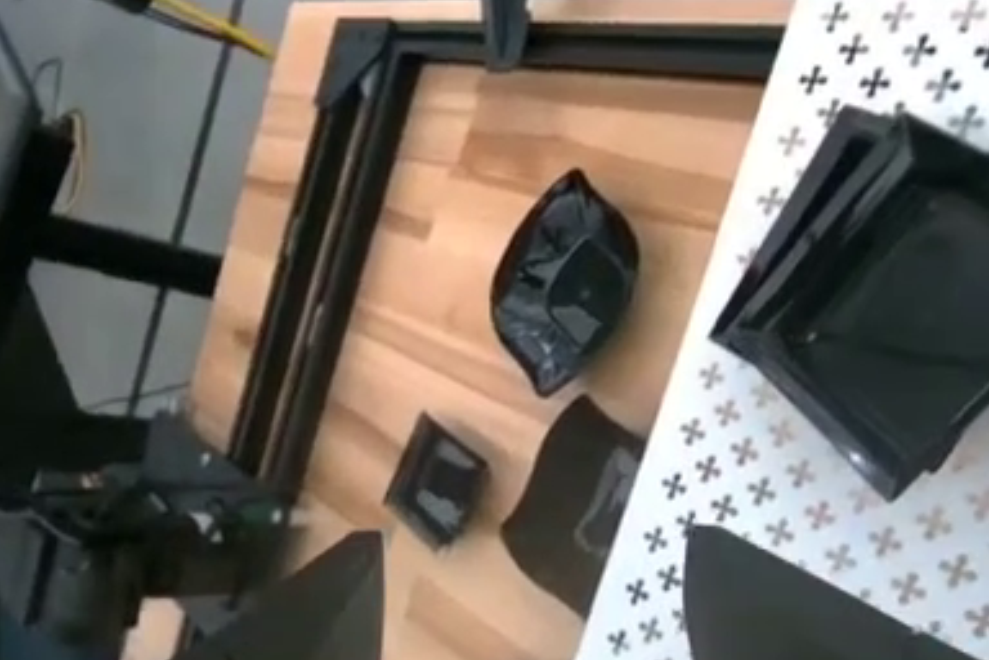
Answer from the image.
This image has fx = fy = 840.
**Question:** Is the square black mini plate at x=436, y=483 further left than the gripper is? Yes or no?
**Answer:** Yes.

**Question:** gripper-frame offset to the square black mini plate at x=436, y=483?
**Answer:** Left by 2.4 cm; down by 14.2 cm; forward by 33.2 cm.

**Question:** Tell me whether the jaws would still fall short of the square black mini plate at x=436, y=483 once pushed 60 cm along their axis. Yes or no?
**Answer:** No.

